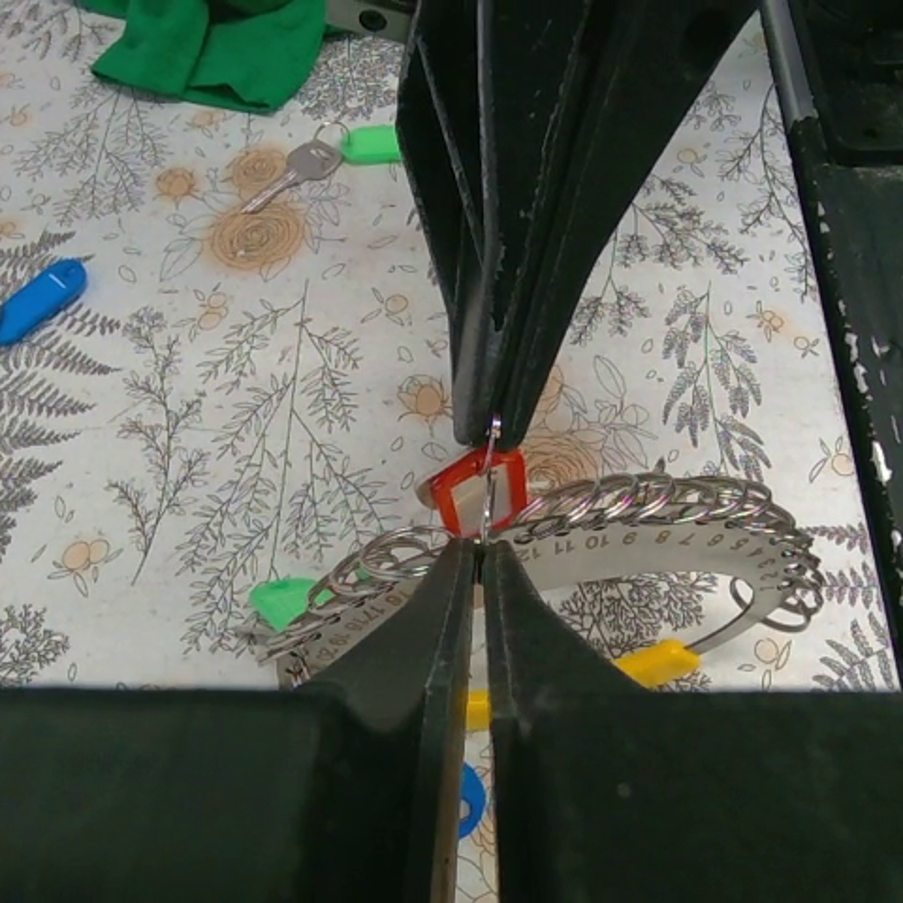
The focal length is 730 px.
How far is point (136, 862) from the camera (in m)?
0.029
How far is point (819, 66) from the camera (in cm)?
33.1
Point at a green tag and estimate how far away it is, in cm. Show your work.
Pixel: (283, 601)
Endpoints: (264, 615), (301, 578)
Size in the image = sqrt((301 - 264)**2 + (615 - 578)**2) = 52 px
True size ~ 1.6 cm
Depth = focal length * true size / size in the image = 730 * 1.6 / 52 = 22.5 cm
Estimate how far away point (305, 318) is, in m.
0.293
